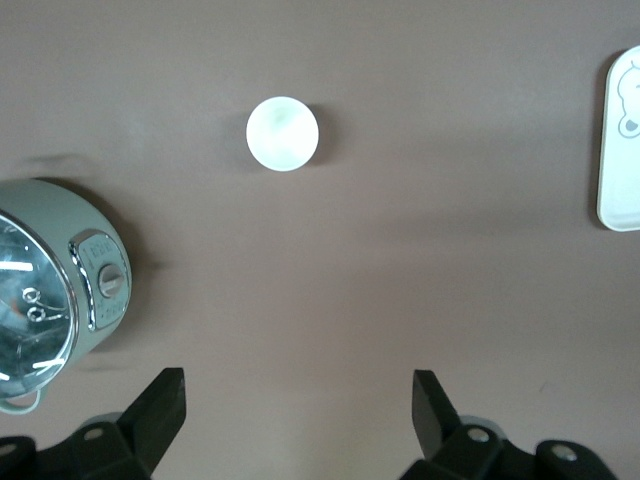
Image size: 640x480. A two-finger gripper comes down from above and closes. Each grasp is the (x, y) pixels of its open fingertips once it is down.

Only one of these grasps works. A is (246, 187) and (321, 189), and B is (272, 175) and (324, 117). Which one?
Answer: B

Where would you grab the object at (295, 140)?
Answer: [[285, 173], [288, 95]]

